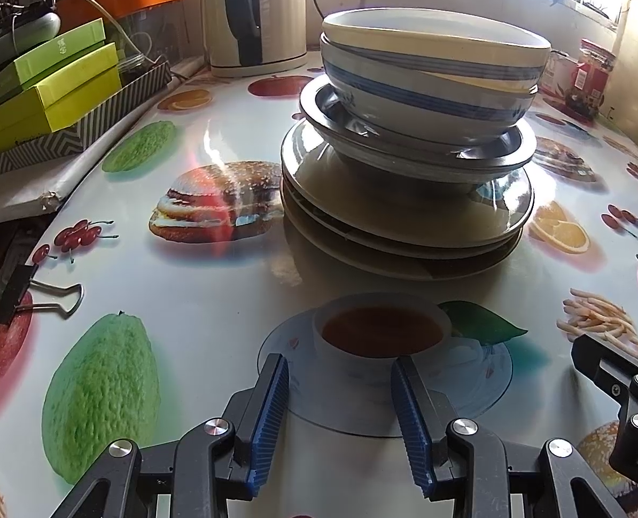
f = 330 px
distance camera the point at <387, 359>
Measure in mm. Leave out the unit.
130
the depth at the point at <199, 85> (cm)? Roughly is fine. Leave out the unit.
38
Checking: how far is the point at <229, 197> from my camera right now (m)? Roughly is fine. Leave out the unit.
0.21
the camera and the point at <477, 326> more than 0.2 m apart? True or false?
False
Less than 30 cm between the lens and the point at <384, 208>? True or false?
True
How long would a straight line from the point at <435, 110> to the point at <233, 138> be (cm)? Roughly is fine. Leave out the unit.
19
